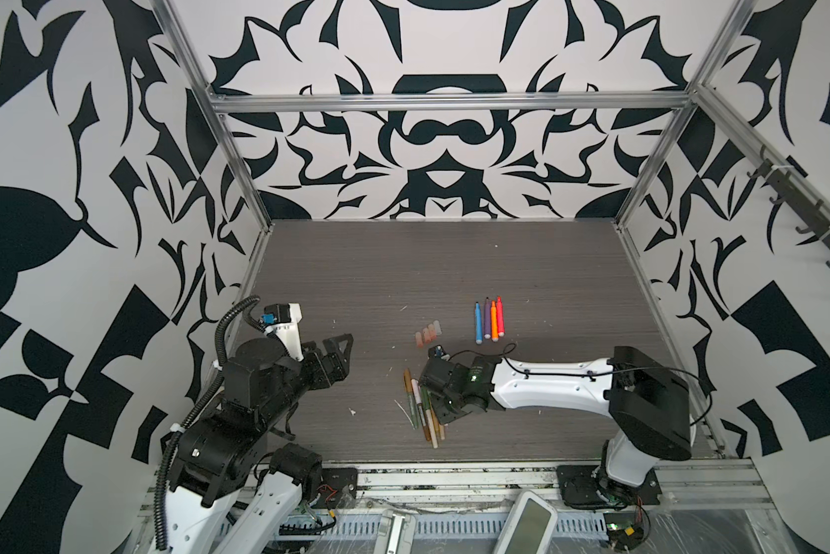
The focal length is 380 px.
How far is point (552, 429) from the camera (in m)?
0.832
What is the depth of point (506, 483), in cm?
76.3
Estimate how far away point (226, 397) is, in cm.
46.4
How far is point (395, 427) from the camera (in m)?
0.837
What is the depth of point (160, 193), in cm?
80.1
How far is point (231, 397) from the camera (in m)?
0.461
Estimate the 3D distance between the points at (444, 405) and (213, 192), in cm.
79.7
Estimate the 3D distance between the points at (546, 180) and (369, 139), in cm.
54.8
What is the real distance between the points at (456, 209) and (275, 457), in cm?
85.9
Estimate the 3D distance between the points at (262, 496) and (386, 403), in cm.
31.6
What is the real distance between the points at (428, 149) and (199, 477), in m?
0.900
